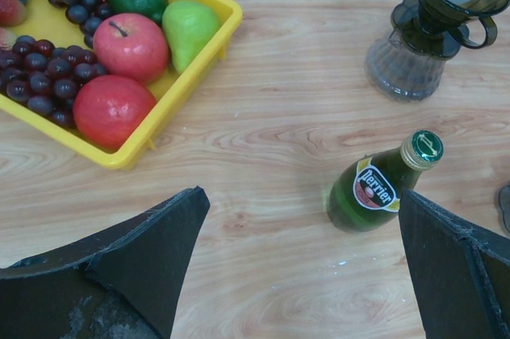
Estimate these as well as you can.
### What is the lateral distance, with direction, from the gripper tips to the green bottle at x=379, y=184? Reply in plain English.
The horizontal offset in the image from the tool tip to the green bottle at x=379, y=184 is 6.6 centimeters to the right.

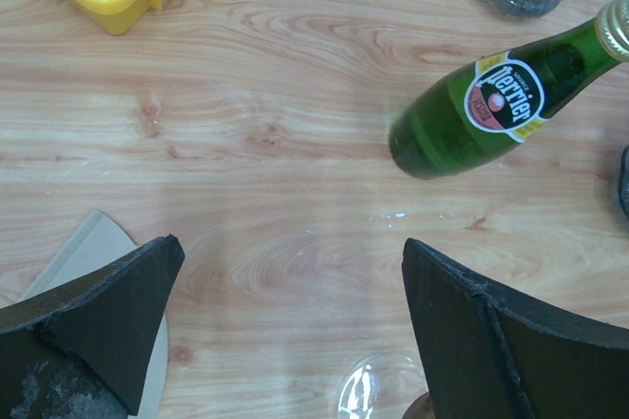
### What is the lateral distance, with direction, from the gripper tips to the beige fan-shaped paper coffee filter at x=88, y=252? Reply in plain English.
The horizontal offset in the image from the tool tip to the beige fan-shaped paper coffee filter at x=88, y=252 is 13.4 centimeters to the left.

